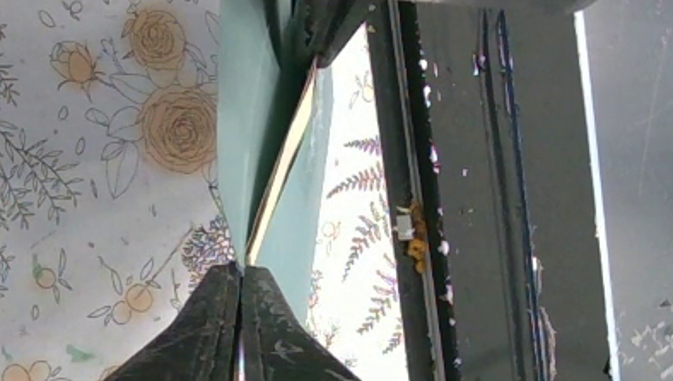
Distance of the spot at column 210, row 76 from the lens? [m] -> 0.336 meters
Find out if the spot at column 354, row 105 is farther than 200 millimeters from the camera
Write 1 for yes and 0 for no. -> 1
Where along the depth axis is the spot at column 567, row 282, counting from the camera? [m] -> 0.461 meters
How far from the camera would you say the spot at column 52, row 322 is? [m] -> 0.296 meters
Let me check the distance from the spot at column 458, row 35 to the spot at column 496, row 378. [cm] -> 19.5 centimeters
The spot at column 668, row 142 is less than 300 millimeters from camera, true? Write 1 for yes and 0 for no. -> 0
